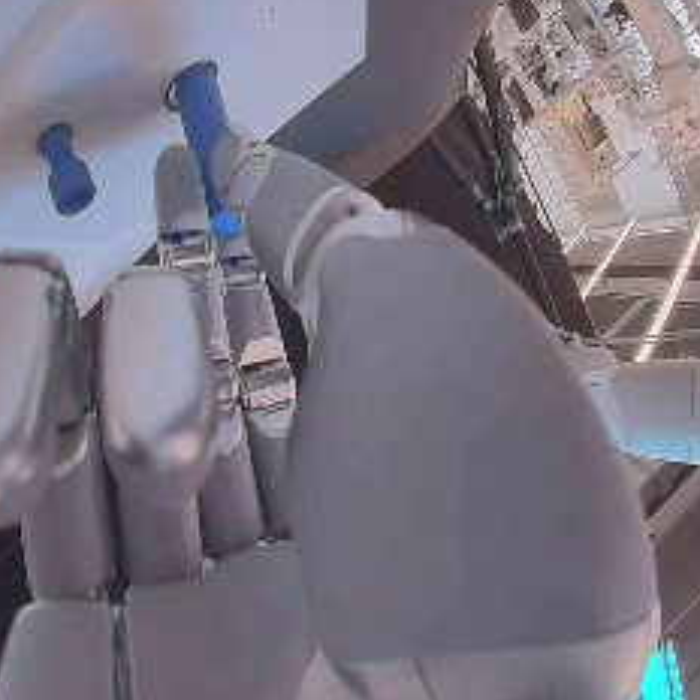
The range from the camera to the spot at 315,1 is 14.4 centimeters.
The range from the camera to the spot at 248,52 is 14.4 centimeters.
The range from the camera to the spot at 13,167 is 9.4 centimeters.
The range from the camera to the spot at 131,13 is 8.5 centimeters.
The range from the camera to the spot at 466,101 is 68.1 centimeters.
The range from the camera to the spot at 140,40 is 9.6 centimeters.
